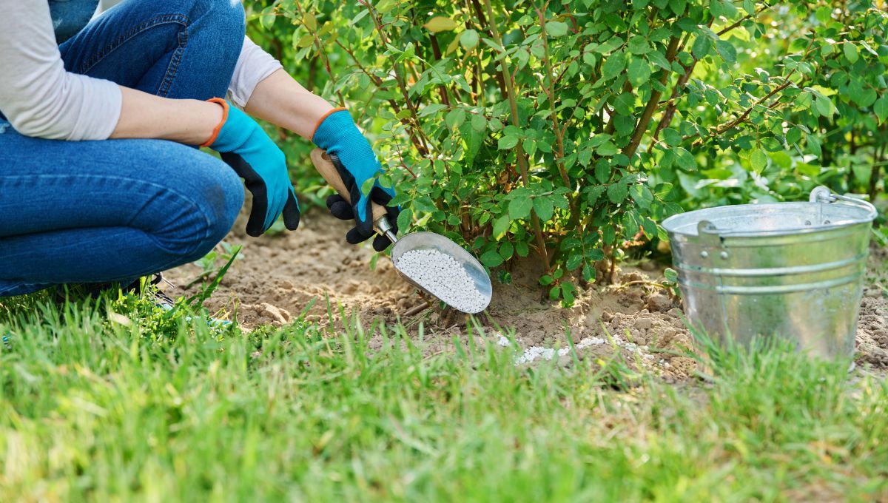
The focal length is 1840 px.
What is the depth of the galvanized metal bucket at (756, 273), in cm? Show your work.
Opposite edges: (662, 224), (873, 224)
Actual size ~ 25.5 cm
Size in pixels = 873 - 662 = 211 px
Distance = focal length * actual size / size in pixels = 1840 * 25.5 / 211 = 222.4 cm
